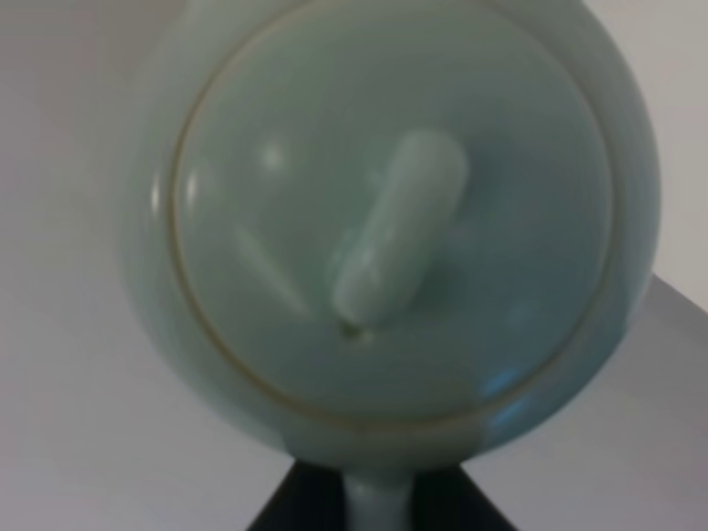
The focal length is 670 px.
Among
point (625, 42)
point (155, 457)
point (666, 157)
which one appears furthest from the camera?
point (155, 457)

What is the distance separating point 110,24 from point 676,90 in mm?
214

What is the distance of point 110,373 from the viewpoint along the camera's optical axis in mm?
307

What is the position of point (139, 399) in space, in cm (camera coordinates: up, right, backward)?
(-6.0, -10.2, -31.2)

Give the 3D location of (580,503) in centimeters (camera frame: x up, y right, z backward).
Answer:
(-12.8, 12.1, -37.1)

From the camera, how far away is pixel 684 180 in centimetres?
27.1

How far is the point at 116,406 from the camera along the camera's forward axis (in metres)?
0.313

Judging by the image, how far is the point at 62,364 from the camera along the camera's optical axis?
0.304 meters

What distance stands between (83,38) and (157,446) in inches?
7.20

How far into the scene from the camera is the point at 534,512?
14.50 inches

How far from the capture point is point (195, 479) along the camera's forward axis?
32.2 cm

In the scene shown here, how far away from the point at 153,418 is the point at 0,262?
0.314 feet

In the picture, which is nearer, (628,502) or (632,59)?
(632,59)

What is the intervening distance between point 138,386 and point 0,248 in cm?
8.4

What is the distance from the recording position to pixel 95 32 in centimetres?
27.4

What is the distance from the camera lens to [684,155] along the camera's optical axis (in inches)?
10.05

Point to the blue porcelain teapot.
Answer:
[388, 221]

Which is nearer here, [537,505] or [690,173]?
[690,173]
